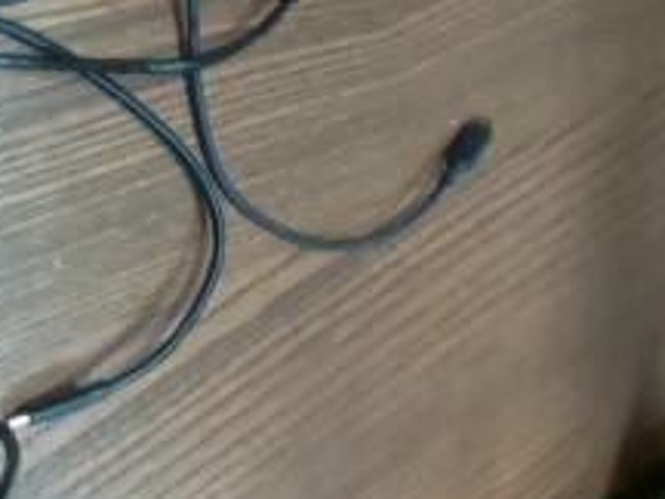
How far apart are the point at column 651, row 408 and the point at column 358, row 198 in real space, point to point, in mm? Just the number.
242
How far apart are the point at column 170, row 56 and the point at column 638, row 435 in real space, point to point, in mm? Just the number.
348
How far apart are the point at column 451, row 174 and the point at column 90, row 20 in real space, point to point, in mm? Just the number.
179
What is the distance between the camera and the point at column 358, row 198, in mm? Just the number.
424
Work out whether the point at column 451, row 174 or the point at column 651, row 408 is the more distant one.
point at column 651, row 408
Say whether the point at column 170, row 56 is located less than 680 millimetres from the camera that shot this.
yep
